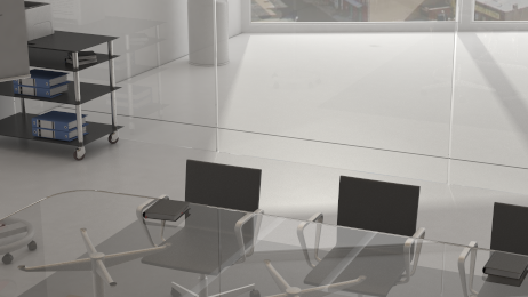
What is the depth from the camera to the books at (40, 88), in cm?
773.7
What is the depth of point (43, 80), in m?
7.678
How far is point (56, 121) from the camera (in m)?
7.723
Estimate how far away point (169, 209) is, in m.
4.757
